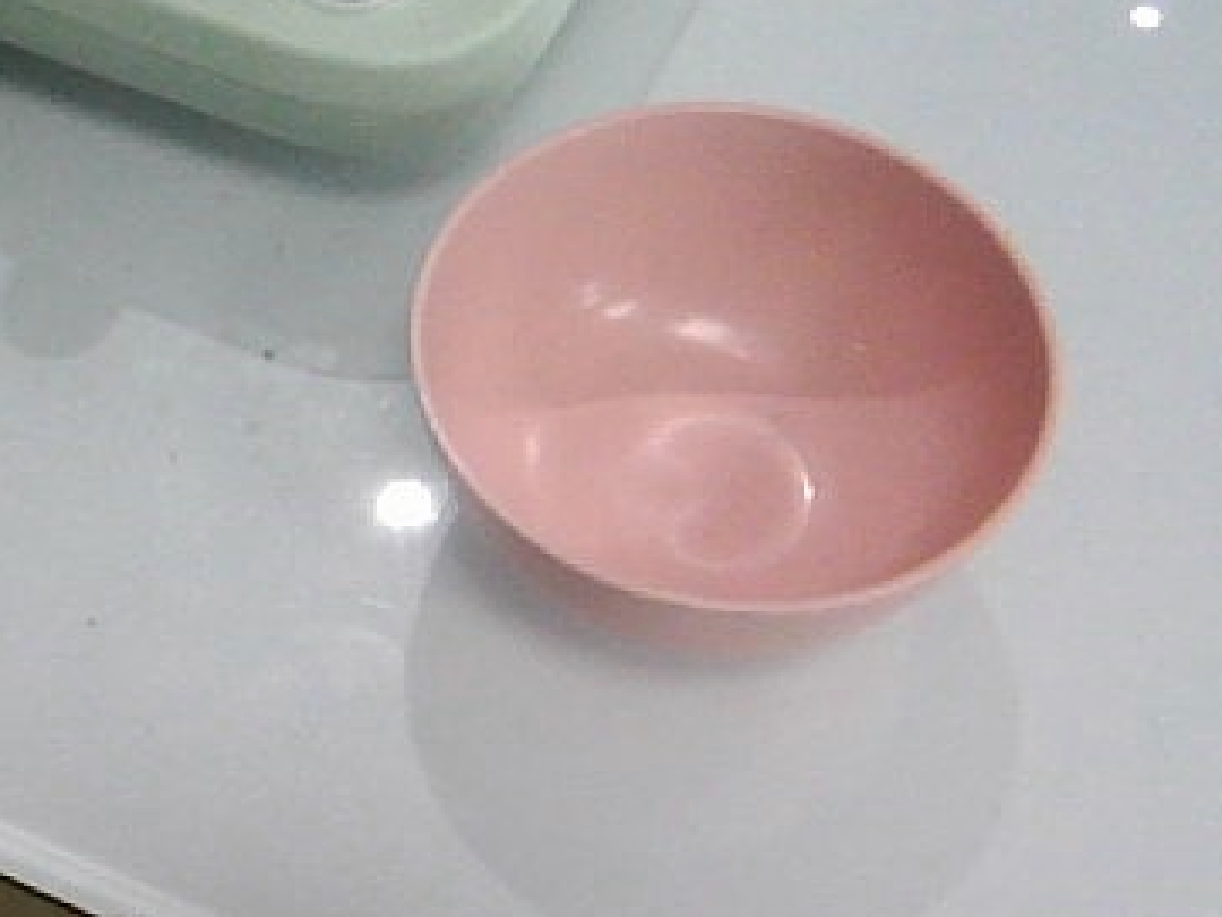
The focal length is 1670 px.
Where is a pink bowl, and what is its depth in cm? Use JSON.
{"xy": [738, 361], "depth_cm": 40.7}
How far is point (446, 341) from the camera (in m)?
0.361
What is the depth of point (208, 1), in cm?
39.3
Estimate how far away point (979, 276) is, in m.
0.375
